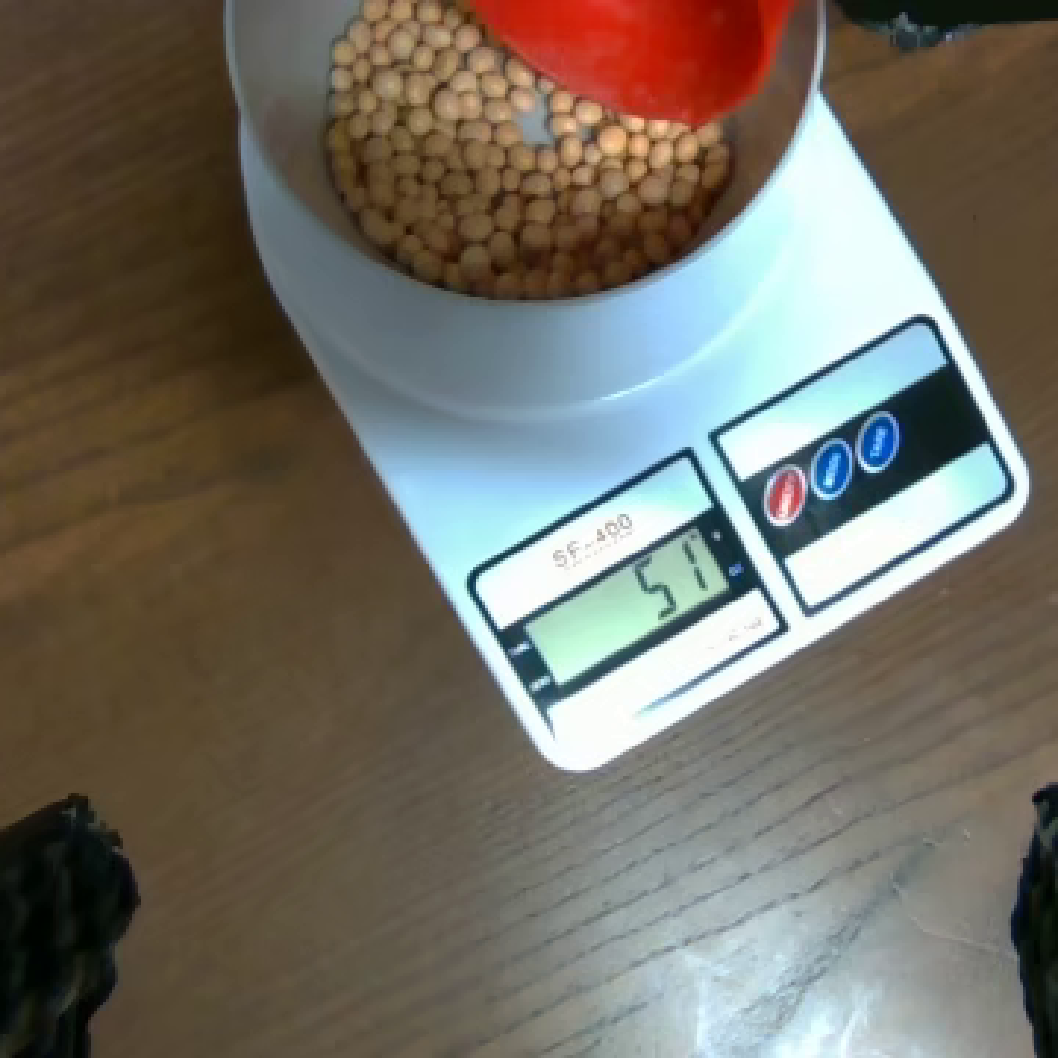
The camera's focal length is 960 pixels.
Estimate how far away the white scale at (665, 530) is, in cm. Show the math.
True size: about 15.1 cm
Opposite edges: (410, 525), (910, 245)
Apparent size = sqrt((910 - 410)^2 + (525 - 245)^2) = 573 px
Depth = focal length * true size / apparent size = 960 * 15.1 / 573 = 25.3 cm
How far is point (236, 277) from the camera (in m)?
0.268
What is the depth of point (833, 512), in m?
0.253
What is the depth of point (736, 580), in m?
0.251
